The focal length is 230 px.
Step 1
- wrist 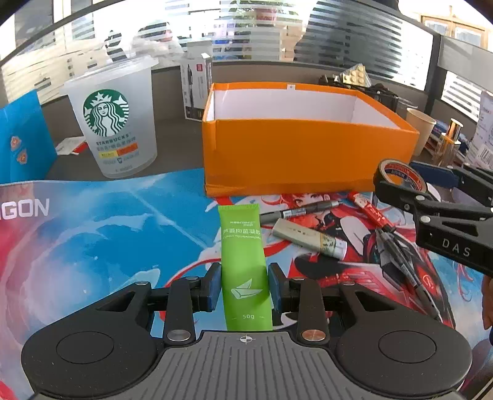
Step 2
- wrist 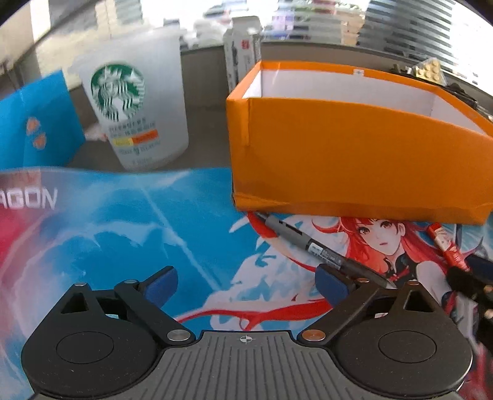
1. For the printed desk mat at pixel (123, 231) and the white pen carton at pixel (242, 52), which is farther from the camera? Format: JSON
{"estimate": "white pen carton"}
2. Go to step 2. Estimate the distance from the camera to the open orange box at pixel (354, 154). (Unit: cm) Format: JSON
{"estimate_cm": 14.4}
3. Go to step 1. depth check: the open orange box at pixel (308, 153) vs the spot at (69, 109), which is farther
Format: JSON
{"estimate": "spot at (69, 109)"}
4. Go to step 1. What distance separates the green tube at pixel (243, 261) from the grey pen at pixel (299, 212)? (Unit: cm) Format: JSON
{"estimate_cm": 13.7}
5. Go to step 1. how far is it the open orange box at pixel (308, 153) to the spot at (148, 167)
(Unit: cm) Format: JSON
{"estimate_cm": 25.2}
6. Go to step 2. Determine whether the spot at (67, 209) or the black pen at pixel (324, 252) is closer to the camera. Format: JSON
{"estimate": "black pen at pixel (324, 252)"}
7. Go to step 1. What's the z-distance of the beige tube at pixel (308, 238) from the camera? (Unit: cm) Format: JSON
{"estimate_cm": 23.0}
